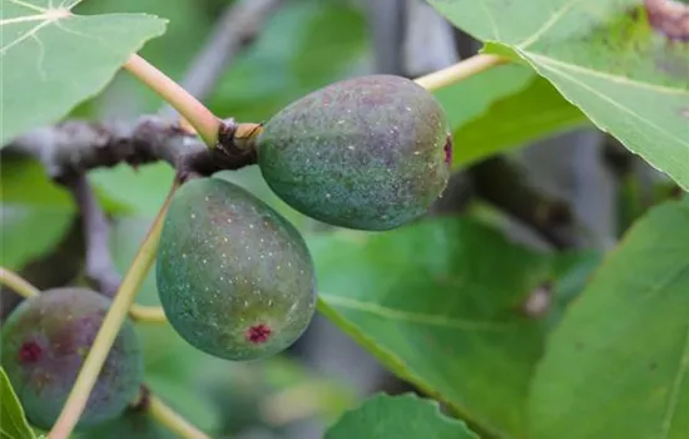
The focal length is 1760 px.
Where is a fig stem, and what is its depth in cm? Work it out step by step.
Position in the image: (177, 99)
Endpoints: (130, 57), (217, 136)
Span in pixels = √((217 - 130)² + (136 - 57)²) = 118 px
True span ≈ 3.0 cm
Distance = focal length × true span / span in pixels = 1760 × 3.0 / 118 = 44.7 cm
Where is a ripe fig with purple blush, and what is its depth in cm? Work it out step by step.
Position in the image: (358, 153)
Endpoints: (258, 158), (451, 146)
Span in pixels = √((451 - 258)² + (158 - 146)²) = 193 px
True span ≈ 4.8 cm
Distance = focal length × true span / span in pixels = 1760 × 4.8 / 193 = 43.8 cm
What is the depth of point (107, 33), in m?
0.438
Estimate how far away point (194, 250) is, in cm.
44.5
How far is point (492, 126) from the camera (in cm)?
64.3
